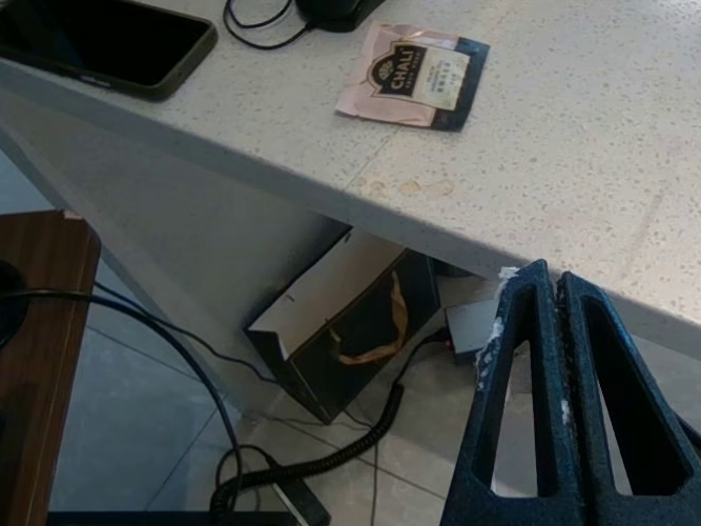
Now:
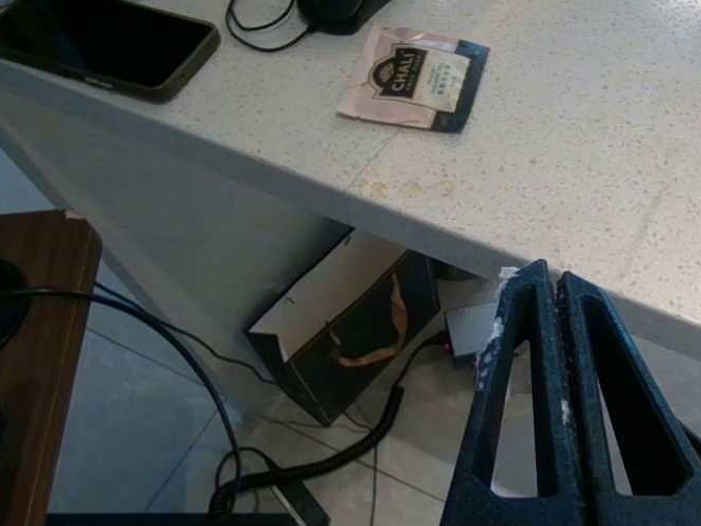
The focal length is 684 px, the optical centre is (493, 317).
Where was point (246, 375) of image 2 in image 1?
[246, 373]
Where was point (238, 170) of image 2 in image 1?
[236, 170]
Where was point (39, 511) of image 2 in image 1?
[39, 514]
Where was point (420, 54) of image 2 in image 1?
[420, 51]
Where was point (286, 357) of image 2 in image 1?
[286, 355]
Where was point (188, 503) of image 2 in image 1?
[189, 501]
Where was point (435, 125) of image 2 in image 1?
[435, 123]
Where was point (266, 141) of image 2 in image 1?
[265, 140]
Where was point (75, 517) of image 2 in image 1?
[75, 515]
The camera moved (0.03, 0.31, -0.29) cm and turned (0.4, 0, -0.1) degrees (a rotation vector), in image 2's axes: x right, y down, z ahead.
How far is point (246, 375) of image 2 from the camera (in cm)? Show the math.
Same point in image 1: (246, 373)
Lens distortion: small
Corrected for the turn = (246, 373) rotated by (-0.4, 0, 0.1) degrees = (246, 377)
Disparity in y = 377 - 375 = 2 px, too small to triangulate
Estimated depth ~ 112.9 cm
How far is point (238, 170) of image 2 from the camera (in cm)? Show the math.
Same point in image 1: (236, 170)
Lens distortion: small
Corrected for the turn = (236, 170) rotated by (-0.4, 0, 0.1) degrees = (237, 175)
Disparity in y = 175 - 170 = 5 px, too small to triangulate
Estimated depth ~ 46.8 cm
